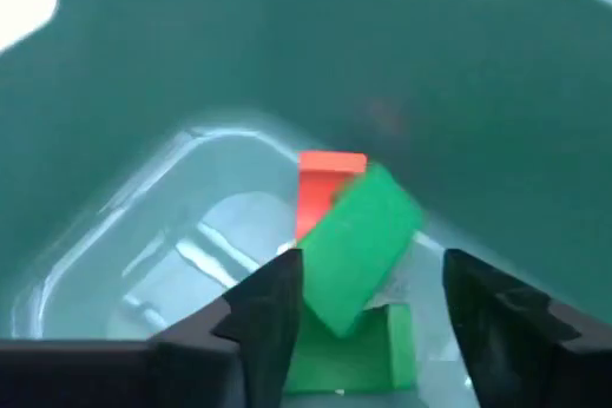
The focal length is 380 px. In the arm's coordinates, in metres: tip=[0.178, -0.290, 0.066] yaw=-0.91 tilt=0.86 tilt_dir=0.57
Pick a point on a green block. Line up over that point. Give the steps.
Green block: at (359, 249)
Going straight down, the gripper lands at: (365, 279)
Gap right in the picture ≈ -0.003 m
Gap up in the picture ≈ 0.010 m
Picture right, in the arm's axes = (cos(yaw), sin(yaw)) = (cos(-0.91), sin(-0.91)) = (0.614, -0.790)
Picture up, in the arm's axes = (-sin(yaw), cos(yaw)) = (0.790, 0.614)
Move = gap right × picture right + gap up × picture up = -0.003 × (0.614, -0.790) + 0.010 × (0.790, 0.614) = (0.006, 0.009) m
Target = tip + move = (0.178, -0.290) + (0.006, 0.009) = (0.184, -0.281) m
Distance to move = √(0.006² + 0.009²) = 0.011 m
Lined up before the move (within 0.02 m)? 0.011 < 0.02, so yes
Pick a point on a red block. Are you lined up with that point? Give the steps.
Red block: at (329, 190)
Going straight down, the gripper lands at: (365, 279)
Gap right in the picture ≈ -0.012 m
Gap up in the picture ≈ 0.038 m
Picture right, in the arm's axes = (cos(yaw), sin(yaw)) = (cos(-0.91), sin(-0.91)) = (0.614, -0.790)
Picture up, in the arm's axes = (-sin(yaw), cos(yaw)) = (0.790, 0.614)
Move = gap right × picture right + gap up × picture up = -0.012 × (0.614, -0.790) + 0.038 × (0.790, 0.614) = (0.023, 0.033) m
Target = tip + move = (0.178, -0.290) + (0.023, 0.033) = (0.201, -0.257) m
Distance to move = √(0.023² + 0.033²) = 0.040 m
Lined up (within 0.02 m)? 0.040 ≥ 0.02, so no
